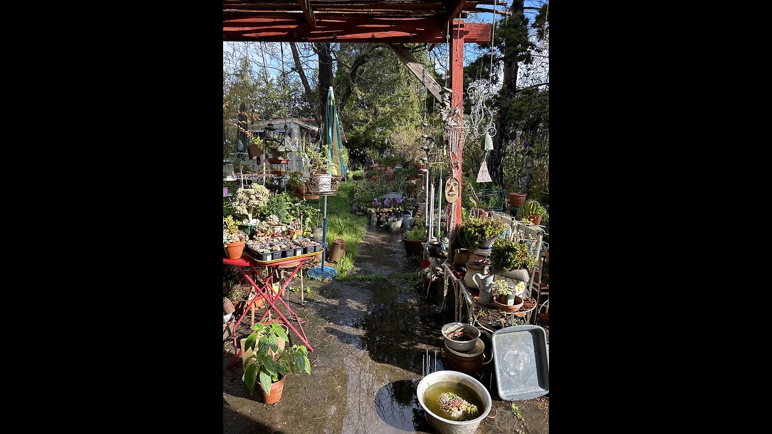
> What's the spatial distance between the galvanized metal tray at (521, 362) and the metal wind chime tube at (430, 211)?
Options: 1.83 m | 0.85 m | 2.68 m | 1.25 m
1.83 m
> Okay, and how long is the metal wind chime tube at (430, 211)?
Options: 0.42 m | 0.62 m
0.62 m
> For the galvanized metal tray at (521, 362) and the wooden pergola post, which is farther from the camera?
Options: the galvanized metal tray | the wooden pergola post
the wooden pergola post
